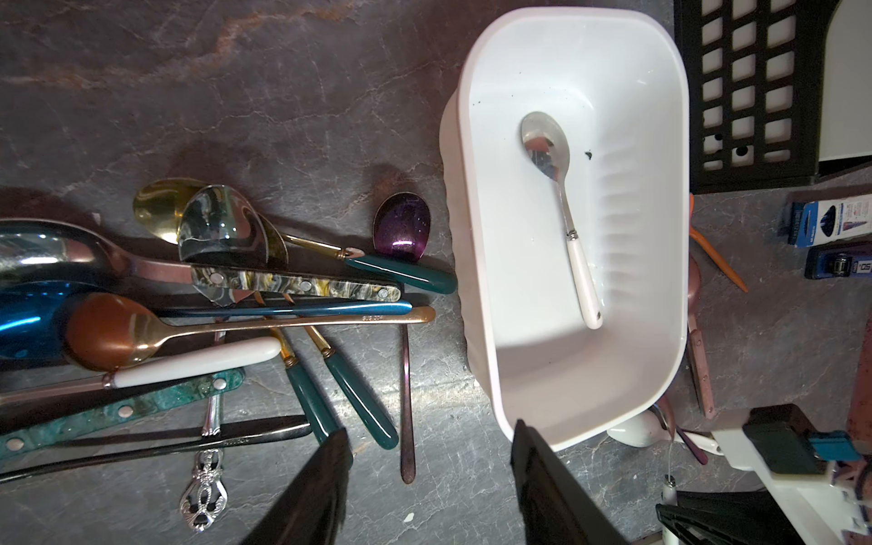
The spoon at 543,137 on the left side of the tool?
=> No
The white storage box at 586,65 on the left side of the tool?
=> No
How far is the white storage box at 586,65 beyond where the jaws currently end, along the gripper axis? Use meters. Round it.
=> 0.19 m
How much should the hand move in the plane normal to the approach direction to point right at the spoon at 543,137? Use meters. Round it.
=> 0.08 m right / 0.07 m up
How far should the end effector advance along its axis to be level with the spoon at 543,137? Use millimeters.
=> 189 mm
